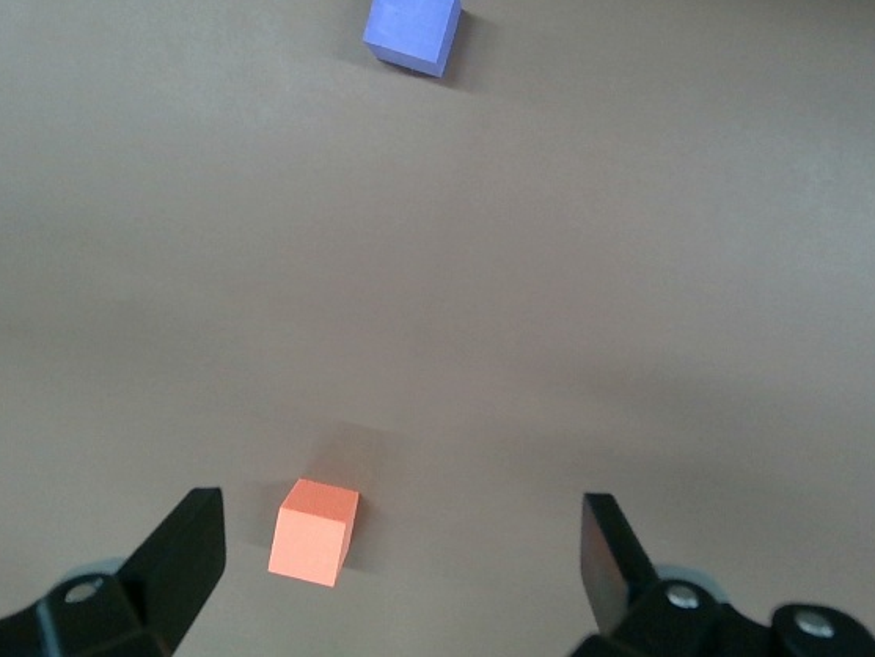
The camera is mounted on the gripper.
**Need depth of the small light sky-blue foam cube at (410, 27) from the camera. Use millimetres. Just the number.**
460

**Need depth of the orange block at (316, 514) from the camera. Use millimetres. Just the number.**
533

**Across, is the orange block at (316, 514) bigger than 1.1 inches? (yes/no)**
yes

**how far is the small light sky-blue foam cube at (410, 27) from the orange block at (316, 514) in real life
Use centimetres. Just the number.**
41.4

